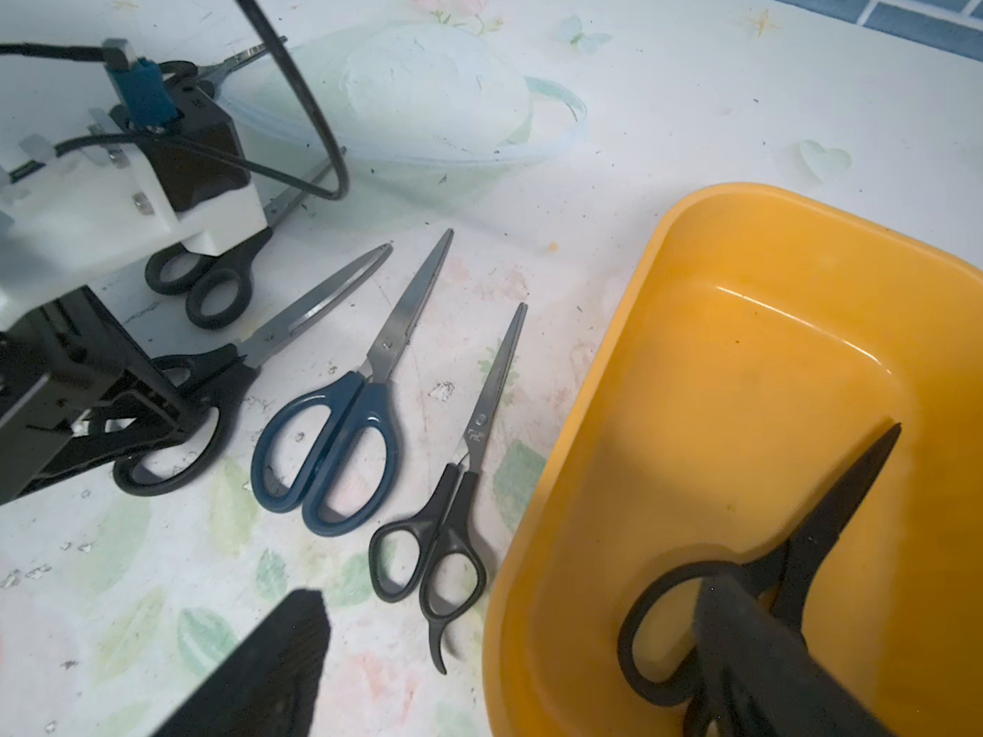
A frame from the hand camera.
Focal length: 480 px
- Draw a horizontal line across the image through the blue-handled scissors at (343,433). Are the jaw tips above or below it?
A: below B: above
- A
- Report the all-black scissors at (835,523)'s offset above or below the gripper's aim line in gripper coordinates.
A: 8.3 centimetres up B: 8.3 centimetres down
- B
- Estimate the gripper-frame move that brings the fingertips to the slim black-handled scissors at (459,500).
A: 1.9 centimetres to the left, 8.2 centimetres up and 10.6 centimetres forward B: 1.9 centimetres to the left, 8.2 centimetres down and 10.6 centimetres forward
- B
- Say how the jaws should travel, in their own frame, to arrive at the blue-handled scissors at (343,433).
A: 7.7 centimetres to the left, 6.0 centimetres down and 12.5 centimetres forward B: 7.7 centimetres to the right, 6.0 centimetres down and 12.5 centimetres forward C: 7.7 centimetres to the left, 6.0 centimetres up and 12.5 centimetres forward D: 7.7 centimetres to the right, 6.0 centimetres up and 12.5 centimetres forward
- A
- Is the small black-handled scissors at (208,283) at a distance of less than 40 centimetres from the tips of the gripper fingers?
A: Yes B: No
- A
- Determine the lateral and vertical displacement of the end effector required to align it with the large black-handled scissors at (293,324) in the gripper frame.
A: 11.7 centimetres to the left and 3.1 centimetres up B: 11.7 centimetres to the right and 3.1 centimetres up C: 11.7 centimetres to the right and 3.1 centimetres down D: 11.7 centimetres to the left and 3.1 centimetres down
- D
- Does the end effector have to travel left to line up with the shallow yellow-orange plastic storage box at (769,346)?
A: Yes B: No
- B
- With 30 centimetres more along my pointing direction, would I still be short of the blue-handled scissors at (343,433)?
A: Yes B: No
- B
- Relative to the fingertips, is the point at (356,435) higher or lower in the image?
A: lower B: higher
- B
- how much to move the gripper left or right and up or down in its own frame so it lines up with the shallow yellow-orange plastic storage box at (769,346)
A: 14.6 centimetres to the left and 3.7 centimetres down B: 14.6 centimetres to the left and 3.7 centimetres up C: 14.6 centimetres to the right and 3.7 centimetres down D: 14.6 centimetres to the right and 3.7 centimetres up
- C
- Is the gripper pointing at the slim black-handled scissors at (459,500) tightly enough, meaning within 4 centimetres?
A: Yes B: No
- B
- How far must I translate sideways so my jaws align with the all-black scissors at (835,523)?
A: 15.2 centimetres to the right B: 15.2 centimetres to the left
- A
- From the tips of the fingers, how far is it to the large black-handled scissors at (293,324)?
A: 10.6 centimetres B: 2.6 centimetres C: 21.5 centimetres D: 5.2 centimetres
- C
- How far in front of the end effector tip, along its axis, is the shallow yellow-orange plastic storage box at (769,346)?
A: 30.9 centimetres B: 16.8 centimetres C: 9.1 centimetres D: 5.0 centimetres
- B
